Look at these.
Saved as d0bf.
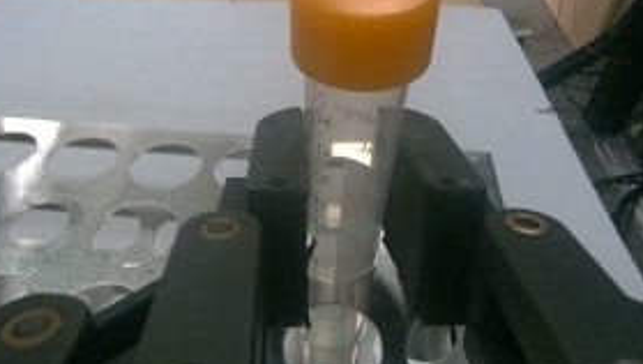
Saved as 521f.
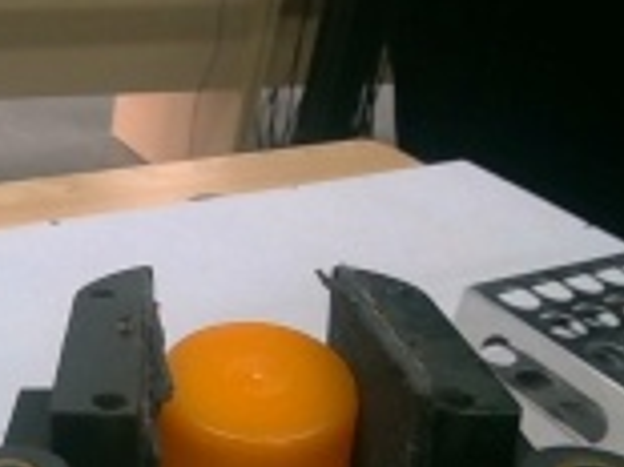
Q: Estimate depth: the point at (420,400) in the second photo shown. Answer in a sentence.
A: The depth is 8.1 cm.
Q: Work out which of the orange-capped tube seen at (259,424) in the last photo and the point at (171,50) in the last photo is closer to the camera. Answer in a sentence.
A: The closer one is the orange-capped tube seen at (259,424) in the last photo.
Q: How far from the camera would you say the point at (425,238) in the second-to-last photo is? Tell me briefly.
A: Around 8.0 cm.
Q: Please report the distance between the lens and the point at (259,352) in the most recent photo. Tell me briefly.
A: About 10.3 cm.
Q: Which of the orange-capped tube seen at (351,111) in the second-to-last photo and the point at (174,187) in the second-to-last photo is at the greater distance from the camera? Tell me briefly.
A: Looks like the point at (174,187) in the second-to-last photo.
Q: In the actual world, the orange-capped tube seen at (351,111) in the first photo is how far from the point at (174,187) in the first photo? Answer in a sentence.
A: I'd say 7.5 cm.
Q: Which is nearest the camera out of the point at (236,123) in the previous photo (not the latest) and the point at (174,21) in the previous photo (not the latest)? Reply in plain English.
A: The point at (236,123) in the previous photo (not the latest), it seems.
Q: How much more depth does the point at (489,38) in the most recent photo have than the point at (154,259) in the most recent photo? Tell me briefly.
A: Close to 102.4 cm.
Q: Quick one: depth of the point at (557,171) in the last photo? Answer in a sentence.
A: Its depth is about 145.1 cm.
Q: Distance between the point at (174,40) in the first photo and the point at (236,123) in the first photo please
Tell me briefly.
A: About 10.1 cm apart.
